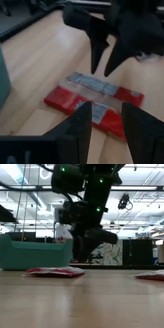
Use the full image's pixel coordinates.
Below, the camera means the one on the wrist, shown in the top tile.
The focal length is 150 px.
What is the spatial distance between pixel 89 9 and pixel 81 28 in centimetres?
50.3

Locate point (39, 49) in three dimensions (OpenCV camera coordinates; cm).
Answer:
(-11.7, -9.0, 42.6)

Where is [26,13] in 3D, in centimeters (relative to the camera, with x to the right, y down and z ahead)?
(-115.9, -145.7, 322.9)

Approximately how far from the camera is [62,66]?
0.361 meters

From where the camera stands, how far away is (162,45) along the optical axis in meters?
0.174

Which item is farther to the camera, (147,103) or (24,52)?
(24,52)

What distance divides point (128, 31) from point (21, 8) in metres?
3.930

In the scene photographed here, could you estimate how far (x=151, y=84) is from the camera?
294mm

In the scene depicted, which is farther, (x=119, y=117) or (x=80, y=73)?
(x=80, y=73)

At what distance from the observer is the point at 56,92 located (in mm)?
280

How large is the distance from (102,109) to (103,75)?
0.324 ft

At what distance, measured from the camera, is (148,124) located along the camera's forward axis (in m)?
0.066

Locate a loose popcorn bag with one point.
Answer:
(93, 106)

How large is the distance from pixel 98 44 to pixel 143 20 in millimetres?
82

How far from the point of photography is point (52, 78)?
1.077 feet

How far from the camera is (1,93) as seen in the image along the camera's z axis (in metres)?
0.274

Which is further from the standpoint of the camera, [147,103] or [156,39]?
[147,103]

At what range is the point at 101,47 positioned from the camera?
0.785 ft
